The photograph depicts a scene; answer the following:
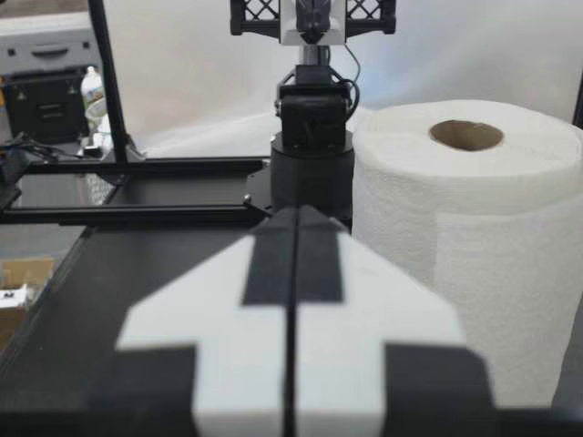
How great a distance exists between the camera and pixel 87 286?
69.2 centimetres

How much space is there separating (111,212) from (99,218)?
20 millimetres

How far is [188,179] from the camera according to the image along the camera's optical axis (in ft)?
3.207

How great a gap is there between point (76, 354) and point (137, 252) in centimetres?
20.4

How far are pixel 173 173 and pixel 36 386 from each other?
528mm

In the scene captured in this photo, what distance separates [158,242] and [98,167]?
29.8 cm

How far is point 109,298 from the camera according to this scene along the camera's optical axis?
669 millimetres

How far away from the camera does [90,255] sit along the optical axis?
75.7cm

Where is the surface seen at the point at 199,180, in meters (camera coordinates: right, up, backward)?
(-0.149, 0.078, -0.976)

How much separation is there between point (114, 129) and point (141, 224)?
0.250m

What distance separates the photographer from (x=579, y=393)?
0.514m

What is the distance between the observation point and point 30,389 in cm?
53.8

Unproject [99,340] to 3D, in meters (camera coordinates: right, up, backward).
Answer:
(-0.196, -0.117, -0.601)

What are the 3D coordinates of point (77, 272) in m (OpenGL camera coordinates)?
(-0.262, -0.057, -0.720)

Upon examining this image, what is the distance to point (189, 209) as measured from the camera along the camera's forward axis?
840mm

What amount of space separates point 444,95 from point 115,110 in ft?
1.940

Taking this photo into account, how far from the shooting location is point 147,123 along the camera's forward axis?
1067 millimetres

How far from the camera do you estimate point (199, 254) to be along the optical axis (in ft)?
2.468
